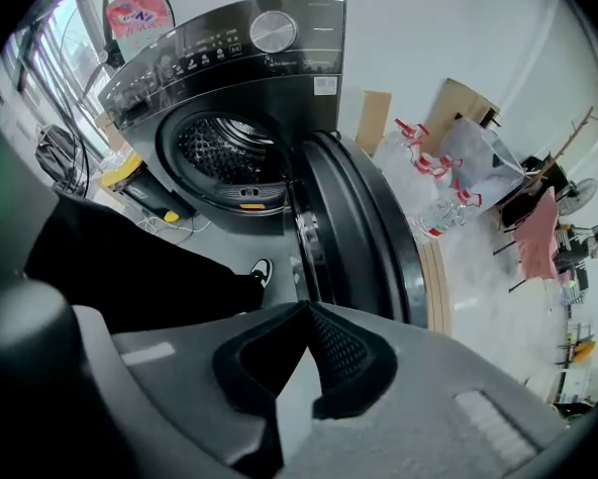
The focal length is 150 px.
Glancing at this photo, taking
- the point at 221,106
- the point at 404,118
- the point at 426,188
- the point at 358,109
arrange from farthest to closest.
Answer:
the point at 404,118, the point at 358,109, the point at 426,188, the point at 221,106

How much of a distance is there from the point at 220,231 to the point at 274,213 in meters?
0.465

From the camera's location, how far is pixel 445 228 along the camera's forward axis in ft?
2.217

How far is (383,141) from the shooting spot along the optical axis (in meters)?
0.725

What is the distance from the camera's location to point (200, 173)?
504 millimetres

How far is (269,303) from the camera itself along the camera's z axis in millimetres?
736

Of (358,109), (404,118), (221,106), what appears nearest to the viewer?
(221,106)

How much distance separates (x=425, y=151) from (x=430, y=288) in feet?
3.633

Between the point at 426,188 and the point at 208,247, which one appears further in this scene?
the point at 208,247

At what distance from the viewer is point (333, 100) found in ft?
0.684

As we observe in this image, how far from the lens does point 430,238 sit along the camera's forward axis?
82.1cm

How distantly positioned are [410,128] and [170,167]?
1043 mm

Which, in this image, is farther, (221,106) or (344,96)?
(344,96)

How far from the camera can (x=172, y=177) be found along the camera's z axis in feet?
1.345

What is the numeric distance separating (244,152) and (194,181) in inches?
14.14

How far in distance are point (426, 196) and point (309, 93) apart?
0.623 meters

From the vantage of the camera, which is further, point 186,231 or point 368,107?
point 186,231

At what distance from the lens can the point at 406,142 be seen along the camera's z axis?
57.4 centimetres

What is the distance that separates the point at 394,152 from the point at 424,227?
0.514m

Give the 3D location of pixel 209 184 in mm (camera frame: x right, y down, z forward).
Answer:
(-357, -213, 537)

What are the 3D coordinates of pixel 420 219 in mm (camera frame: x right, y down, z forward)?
(772, -115, 797)

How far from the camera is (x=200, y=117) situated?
0.234 metres

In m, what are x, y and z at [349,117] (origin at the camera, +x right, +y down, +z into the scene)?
(0.269, -0.666, 0.662)
